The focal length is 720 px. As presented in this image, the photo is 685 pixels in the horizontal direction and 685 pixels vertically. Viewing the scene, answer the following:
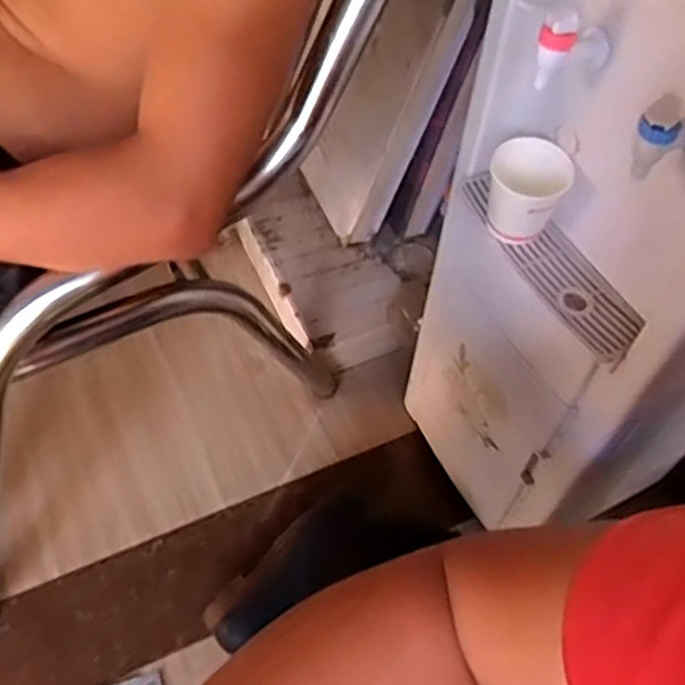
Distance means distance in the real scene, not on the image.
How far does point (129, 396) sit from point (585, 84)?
0.808 meters

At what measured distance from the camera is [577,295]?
0.630m

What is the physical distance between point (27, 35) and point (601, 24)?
1.513 feet

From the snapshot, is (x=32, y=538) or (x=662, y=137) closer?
(x=662, y=137)

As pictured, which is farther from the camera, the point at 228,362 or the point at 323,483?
the point at 228,362

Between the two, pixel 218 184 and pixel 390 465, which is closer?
pixel 218 184

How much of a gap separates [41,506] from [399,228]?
68.7 cm

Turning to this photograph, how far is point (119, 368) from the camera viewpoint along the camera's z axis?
3.760 ft

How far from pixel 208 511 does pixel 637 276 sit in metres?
0.667

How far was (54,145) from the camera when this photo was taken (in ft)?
2.027

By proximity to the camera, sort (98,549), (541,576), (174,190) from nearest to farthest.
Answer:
(541,576), (174,190), (98,549)

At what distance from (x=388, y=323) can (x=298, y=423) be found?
0.704ft

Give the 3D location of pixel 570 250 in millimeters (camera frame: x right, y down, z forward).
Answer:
(209, -85, 662)

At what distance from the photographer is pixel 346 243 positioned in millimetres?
1178

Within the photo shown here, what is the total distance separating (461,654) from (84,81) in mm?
527

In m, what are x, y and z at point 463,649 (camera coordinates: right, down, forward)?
(0.061, 0.156, 0.367)

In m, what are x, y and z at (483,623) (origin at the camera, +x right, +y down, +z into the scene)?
(0.069, 0.138, 0.355)

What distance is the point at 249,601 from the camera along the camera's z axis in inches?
34.10

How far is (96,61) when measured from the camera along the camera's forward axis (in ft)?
1.985

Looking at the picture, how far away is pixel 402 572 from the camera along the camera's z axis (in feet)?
1.277

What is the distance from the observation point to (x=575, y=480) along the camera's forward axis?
0.785 m

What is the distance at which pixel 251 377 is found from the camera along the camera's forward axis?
1.140 meters

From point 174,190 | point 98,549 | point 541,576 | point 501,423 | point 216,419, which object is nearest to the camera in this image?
point 541,576
